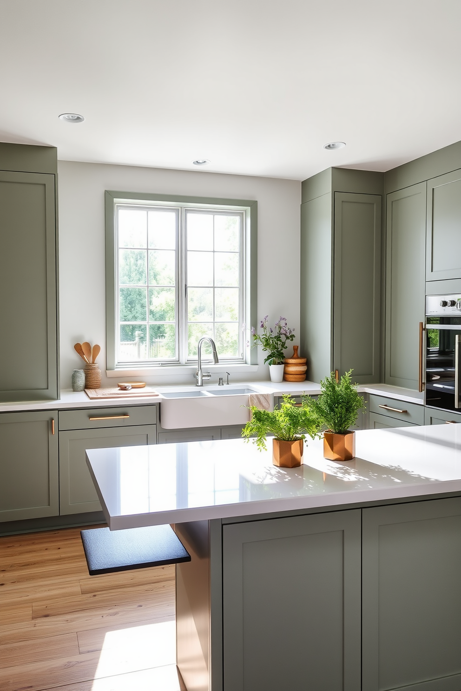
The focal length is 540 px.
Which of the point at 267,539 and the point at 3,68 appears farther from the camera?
the point at 3,68

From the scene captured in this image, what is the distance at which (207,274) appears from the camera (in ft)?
15.2

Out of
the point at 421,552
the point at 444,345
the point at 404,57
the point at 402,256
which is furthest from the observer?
the point at 402,256

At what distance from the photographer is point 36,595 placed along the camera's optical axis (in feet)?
9.18

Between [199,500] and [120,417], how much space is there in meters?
2.31

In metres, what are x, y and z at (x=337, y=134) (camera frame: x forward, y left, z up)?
(3.50, -0.70, 1.38)

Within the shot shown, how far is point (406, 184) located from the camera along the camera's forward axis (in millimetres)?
4129

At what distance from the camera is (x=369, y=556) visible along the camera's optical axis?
1718mm

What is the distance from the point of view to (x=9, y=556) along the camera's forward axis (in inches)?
128

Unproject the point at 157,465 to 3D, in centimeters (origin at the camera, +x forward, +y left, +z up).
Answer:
(188, 26, -42)

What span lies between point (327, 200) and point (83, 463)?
2749 millimetres

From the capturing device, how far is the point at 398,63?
8.24 ft

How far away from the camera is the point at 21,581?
296 cm

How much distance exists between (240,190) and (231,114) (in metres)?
1.45

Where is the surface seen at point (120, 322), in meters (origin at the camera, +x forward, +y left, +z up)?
(4.38, 0.90, 0.18)

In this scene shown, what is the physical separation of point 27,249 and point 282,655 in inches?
117

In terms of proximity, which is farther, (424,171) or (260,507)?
(424,171)

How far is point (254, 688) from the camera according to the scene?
5.23 feet

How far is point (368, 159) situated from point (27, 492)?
3406mm

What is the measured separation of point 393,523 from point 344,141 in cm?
274

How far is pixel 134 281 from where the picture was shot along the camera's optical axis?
441 centimetres

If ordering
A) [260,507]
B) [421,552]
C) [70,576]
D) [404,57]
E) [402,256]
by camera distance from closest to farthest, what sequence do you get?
1. [260,507]
2. [421,552]
3. [404,57]
4. [70,576]
5. [402,256]

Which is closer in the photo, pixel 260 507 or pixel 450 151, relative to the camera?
pixel 260 507
